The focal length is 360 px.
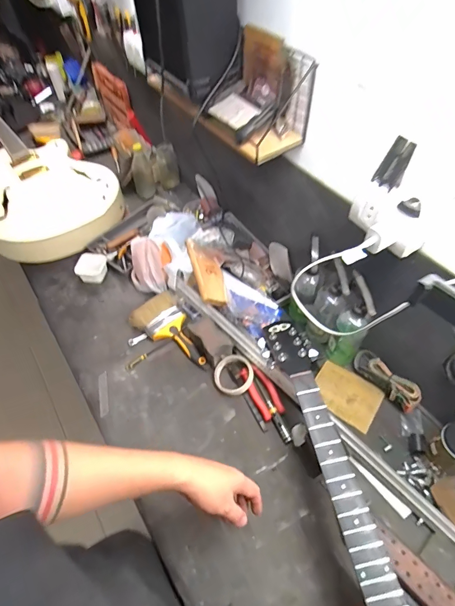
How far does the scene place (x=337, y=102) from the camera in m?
0.614

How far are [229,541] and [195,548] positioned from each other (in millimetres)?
60

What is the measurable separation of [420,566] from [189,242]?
80.1 cm

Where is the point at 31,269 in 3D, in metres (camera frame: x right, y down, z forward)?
(-0.628, -0.106, 1.151)

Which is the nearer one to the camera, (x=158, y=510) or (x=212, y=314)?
(x=158, y=510)

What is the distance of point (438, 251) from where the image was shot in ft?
1.972

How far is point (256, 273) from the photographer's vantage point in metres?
0.933

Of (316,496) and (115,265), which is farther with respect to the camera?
(115,265)

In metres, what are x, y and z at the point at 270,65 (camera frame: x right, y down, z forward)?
(0.078, -0.434, 0.658)

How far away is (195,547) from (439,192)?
71.7 cm

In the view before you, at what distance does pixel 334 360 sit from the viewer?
2.815 ft

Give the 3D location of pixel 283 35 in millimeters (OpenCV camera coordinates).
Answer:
(96, -454, 612)

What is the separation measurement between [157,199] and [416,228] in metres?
0.843

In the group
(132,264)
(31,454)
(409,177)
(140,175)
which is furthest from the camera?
(140,175)

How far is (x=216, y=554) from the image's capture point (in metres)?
0.626

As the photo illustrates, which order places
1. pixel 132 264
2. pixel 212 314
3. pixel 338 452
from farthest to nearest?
pixel 132 264, pixel 212 314, pixel 338 452

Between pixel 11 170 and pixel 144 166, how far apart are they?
1.490ft

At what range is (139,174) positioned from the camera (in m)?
1.251

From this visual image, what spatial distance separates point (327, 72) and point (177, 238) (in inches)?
21.65

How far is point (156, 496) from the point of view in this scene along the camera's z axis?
2.208ft

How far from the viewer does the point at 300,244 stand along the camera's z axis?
870 millimetres

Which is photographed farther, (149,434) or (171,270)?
(171,270)

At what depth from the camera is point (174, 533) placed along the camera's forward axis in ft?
2.121
